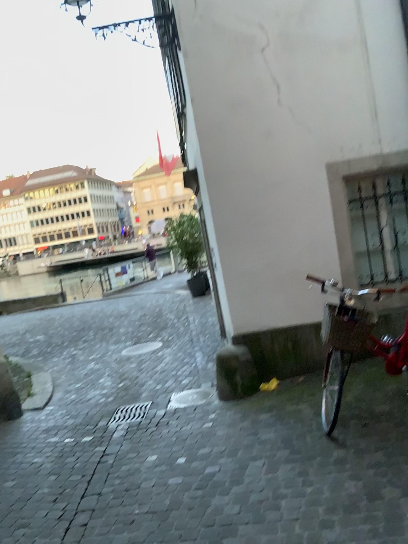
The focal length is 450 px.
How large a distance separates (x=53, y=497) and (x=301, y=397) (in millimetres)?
2200

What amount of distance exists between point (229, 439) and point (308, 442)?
0.64 m

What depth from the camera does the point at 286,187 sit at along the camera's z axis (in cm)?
459

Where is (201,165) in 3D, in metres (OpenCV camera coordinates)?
(-0.01, -1.02, 4.60)

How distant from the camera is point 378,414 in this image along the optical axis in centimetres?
333

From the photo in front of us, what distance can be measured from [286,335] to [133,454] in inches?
79.7

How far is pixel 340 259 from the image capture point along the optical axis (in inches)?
183

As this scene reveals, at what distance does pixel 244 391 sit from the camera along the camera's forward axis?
4473mm

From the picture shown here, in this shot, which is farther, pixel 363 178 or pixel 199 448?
pixel 363 178

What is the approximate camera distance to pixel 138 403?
4.97 metres

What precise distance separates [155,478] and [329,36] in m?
4.22

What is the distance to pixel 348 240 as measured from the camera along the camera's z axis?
469 centimetres

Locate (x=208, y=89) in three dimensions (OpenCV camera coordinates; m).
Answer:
(0.05, -1.77, 4.53)

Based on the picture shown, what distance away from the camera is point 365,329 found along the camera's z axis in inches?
119

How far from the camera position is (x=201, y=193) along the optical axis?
4672 millimetres

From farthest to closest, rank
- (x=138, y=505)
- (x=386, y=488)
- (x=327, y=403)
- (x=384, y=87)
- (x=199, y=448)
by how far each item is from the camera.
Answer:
(x=384, y=87)
(x=199, y=448)
(x=327, y=403)
(x=138, y=505)
(x=386, y=488)

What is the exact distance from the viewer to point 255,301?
4.75 m

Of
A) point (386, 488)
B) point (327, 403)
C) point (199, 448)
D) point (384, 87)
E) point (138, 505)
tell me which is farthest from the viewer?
point (384, 87)

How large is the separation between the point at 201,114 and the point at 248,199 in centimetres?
97

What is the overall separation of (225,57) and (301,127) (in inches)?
40.5

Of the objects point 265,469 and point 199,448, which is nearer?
point 265,469

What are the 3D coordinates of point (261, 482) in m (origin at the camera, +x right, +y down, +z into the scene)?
(0.36, 1.32, 2.76)

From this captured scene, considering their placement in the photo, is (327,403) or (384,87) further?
(384,87)
